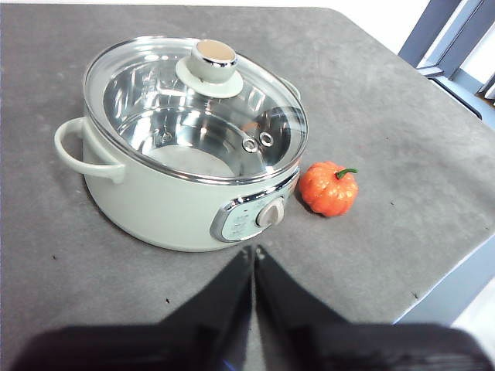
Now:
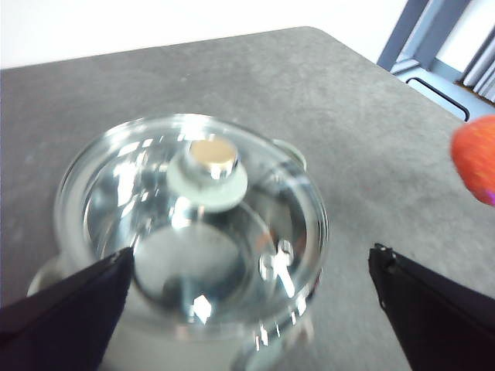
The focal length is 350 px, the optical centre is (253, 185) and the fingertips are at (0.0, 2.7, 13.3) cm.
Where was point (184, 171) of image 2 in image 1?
[191, 66]
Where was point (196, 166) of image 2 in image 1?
[201, 59]
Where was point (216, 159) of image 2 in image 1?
[218, 57]
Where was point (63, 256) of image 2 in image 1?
[86, 118]
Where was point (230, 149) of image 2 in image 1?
[230, 51]
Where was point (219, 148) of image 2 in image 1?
[221, 49]
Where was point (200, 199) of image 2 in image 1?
[201, 88]
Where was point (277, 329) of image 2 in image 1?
[253, 196]
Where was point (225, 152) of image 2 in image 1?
[225, 53]
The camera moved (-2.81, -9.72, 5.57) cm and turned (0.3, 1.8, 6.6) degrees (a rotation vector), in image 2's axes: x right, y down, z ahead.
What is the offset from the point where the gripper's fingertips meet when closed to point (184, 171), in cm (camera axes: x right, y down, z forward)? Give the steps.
Same point in image 1: (191, 66)
Lens distortion: small
Without the rotation = (191, 66) rotated by (-0.3, -1.8, -6.6) degrees = (166, 76)
Disparity in y = 76 − 171 = -95 px
Pixels from centre = 76 − 185 = -109 px
Depth = (focal length × move down − pixels from centre × move ahead) ÷ disparity = (350 × (-9.72) − (-109) × 5.57) ÷ (-95) = (-3402 − (-607.13)) ÷ (-95) = -2794.87 ÷ (-95) = 29.4 cm
Right of the camera = (x − centre x) × depth ÷ focal length = (184 − 253) × 29.4 ÷ 350 = -5.8 cm
Down from the camera = (y − centre y) × depth ÷ focal length = (171 − 185) × 29.4 ÷ 350 = -1.2 cm
From the fingertips = (right, down, depth) − fingertips = (-5.8, -1.2, 29.4) − (0.0, 2.7, 13.3) = (-5.8, -3.9, 16.1) cm
Between the fingers? no
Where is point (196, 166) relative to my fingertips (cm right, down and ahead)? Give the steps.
Same point in image 1: (201, 59)
Lens distortion: small
Without the rotation = (201, 59) rotated by (-0.3, -1.8, -6.6) degrees = (176, 68)
Disparity in y = 68 − 166 = -98 px
Pixels from centre = 68 − 185 = -117 px
Depth = (focal length × move down − pixels from centre × move ahead) ÷ disparity = (350 × (-9.72) − (-117) × 5.57) ÷ (-98) = (-3402 − (-651.69)) ÷ (-98) = -2750.31 ÷ (-98) = 28.1 cm
Right of the camera = (x − centre x) × depth ÷ focal length = (196 − 253) × 28.1 ÷ 350 = -4.6 cm
Down from the camera = (y − centre y) × depth ÷ focal length = (166 − 185) × 28.1 ÷ 350 = -1.5 cm
From the fingertips = (right, down, depth) − fingertips = (-4.6, -1.5, 28.1) − (0.0, 2.7, 13.3) = (-4.6, -4.2, 14.8) cm
Between the fingers? no
